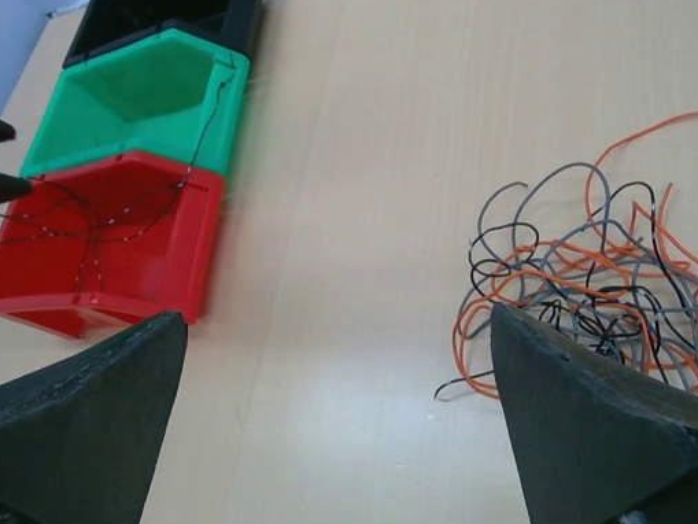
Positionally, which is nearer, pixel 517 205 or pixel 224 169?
pixel 517 205

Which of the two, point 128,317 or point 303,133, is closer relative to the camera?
point 128,317

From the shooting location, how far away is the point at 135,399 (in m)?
0.117

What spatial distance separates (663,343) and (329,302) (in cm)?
19.5

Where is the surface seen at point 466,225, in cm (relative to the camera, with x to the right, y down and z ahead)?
(7.4, -2.3, 34.0)

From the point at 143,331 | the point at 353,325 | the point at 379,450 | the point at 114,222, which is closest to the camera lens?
the point at 143,331

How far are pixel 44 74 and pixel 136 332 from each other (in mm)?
716

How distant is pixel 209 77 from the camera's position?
477mm

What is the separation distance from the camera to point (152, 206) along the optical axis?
1.487ft

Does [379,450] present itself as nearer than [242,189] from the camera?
Yes

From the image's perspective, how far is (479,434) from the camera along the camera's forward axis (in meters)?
0.288

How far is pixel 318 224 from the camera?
39.3 cm

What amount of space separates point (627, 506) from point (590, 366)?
0.089ft

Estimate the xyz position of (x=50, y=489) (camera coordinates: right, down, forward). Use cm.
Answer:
(-4.7, 3.5, 8.5)

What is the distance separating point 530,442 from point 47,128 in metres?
0.498

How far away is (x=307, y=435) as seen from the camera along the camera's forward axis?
331 mm

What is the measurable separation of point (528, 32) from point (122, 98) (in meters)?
0.372

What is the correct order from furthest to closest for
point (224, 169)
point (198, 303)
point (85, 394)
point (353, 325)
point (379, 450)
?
point (224, 169)
point (198, 303)
point (353, 325)
point (379, 450)
point (85, 394)

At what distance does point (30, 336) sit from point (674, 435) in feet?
1.762

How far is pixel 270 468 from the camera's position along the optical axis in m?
0.334

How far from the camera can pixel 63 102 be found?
0.491 metres

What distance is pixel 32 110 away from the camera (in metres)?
0.668

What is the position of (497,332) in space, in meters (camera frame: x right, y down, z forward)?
(0.039, 0.019, 0.143)
